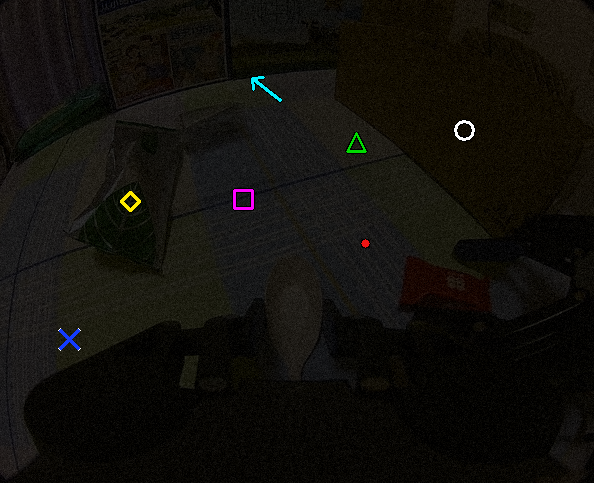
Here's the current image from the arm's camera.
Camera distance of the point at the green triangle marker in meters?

0.306 meters

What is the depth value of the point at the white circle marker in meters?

0.206 meters

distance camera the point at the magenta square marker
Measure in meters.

0.238 meters

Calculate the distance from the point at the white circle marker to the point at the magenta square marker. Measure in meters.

0.212 meters

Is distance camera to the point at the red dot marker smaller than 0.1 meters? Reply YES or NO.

NO

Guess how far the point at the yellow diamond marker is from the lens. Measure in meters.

0.183 meters

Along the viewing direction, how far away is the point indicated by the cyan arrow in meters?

0.443 meters

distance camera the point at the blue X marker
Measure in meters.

0.143 meters

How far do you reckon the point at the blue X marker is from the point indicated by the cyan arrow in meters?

0.480 meters

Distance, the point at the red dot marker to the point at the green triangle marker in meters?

0.152 meters

